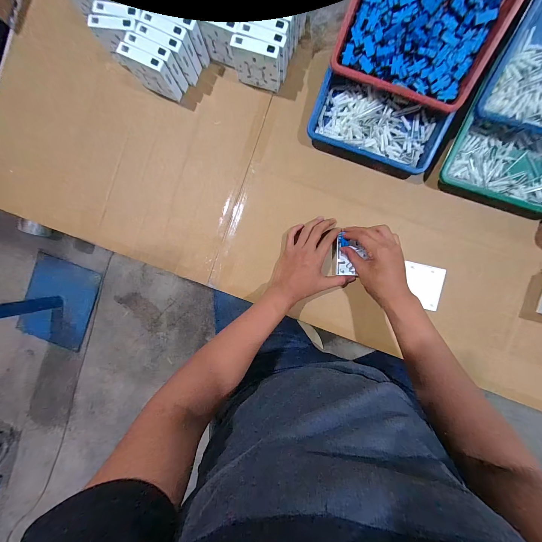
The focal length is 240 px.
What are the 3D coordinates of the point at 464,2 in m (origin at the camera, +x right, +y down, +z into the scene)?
(0.297, -0.412, 0.373)

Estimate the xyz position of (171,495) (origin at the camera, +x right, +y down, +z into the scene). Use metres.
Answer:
(-0.090, 0.202, 0.220)

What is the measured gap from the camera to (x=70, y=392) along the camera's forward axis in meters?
1.34

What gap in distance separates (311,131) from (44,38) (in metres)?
0.61

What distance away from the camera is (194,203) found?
1.733ft

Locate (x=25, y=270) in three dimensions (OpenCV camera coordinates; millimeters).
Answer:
(-1362, -3, 1346)

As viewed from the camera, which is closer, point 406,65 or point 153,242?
point 406,65

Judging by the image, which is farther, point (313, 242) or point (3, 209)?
point (3, 209)

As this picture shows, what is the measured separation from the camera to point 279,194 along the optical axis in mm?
506

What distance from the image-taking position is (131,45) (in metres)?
0.43

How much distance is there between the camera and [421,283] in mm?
499

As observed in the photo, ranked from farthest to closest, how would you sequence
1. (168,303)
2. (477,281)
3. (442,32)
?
(168,303) → (477,281) → (442,32)

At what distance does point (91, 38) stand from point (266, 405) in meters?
0.79

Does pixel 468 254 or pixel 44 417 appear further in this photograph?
pixel 44 417

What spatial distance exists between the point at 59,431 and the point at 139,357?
0.59 metres

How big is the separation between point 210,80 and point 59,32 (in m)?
0.34

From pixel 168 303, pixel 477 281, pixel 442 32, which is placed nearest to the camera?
pixel 442 32

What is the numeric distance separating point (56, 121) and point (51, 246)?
1124mm

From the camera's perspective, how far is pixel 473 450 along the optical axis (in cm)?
31.1

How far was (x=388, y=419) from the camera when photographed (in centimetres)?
29.1

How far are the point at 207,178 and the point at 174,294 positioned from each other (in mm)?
889

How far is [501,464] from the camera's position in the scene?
29.2 centimetres

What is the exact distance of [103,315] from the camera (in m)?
1.35
